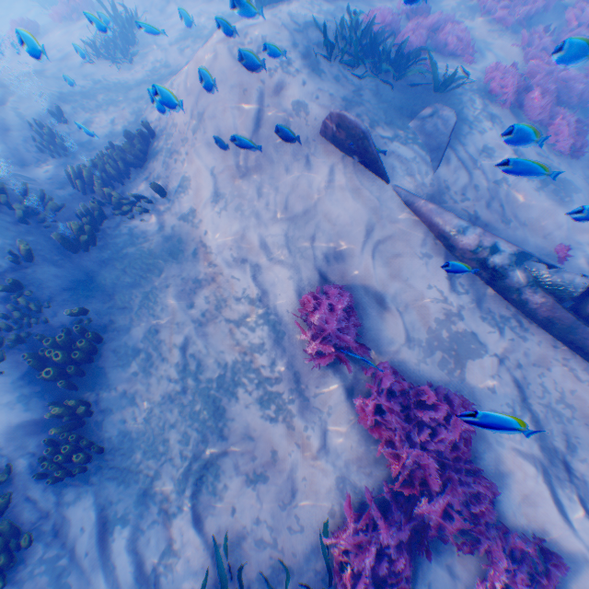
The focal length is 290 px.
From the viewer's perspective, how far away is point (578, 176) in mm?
7711

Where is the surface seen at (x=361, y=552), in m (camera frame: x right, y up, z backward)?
(1.01, -3.89, -4.44)

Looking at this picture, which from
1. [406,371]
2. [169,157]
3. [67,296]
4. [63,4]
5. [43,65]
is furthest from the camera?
[63,4]

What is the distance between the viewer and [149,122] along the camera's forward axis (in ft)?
28.9

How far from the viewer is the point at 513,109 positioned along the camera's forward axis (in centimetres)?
807

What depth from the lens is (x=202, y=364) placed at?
5883 mm

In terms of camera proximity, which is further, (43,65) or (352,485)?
(43,65)

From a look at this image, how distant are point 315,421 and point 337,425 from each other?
0.41 metres

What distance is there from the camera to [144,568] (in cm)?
488

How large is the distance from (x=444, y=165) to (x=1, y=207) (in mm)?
10228

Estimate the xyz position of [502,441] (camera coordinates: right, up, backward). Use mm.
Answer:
(3647, -2568, -5152)

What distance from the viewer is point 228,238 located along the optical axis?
263 inches

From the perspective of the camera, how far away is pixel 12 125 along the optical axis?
29.3 feet

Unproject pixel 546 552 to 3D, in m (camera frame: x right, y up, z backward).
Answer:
(3.82, -3.92, -4.47)

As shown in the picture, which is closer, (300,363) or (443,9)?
(300,363)

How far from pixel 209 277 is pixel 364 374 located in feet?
12.4

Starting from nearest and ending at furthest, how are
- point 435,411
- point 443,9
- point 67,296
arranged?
point 435,411 < point 67,296 < point 443,9

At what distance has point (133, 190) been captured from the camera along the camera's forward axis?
316 inches

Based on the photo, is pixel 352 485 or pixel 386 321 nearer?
pixel 352 485

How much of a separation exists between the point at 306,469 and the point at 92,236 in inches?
270

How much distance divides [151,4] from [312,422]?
21.4 metres

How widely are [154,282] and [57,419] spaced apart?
322 centimetres

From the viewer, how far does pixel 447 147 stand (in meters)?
7.02
